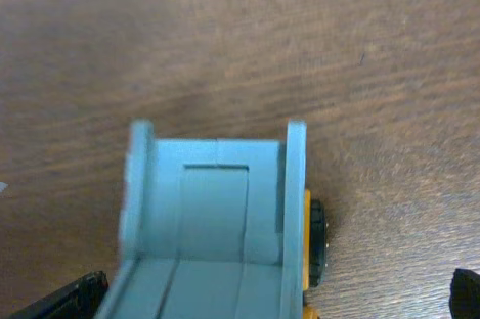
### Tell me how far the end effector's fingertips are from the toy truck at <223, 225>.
25 millimetres

